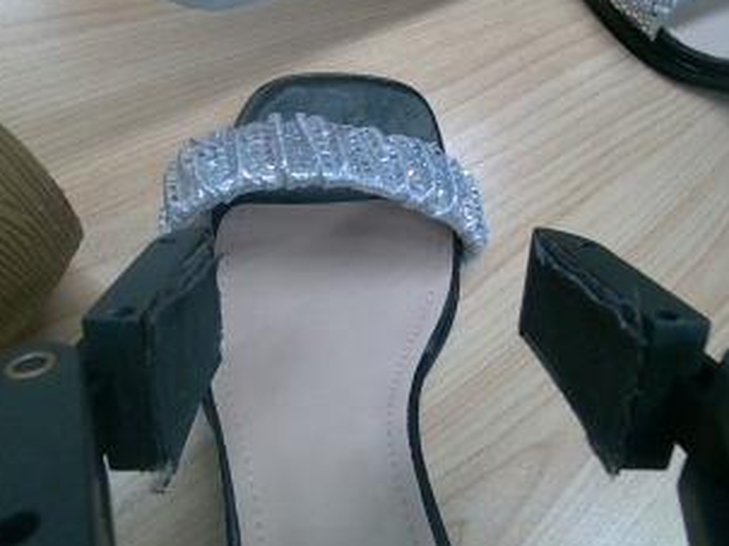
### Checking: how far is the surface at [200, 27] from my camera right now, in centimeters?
about 20.1 centimeters

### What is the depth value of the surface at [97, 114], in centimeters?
about 17.5 centimeters

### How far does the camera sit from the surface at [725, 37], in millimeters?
about 264 millimeters

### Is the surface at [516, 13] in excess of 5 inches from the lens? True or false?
true

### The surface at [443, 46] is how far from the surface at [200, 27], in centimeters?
about 10.5 centimeters

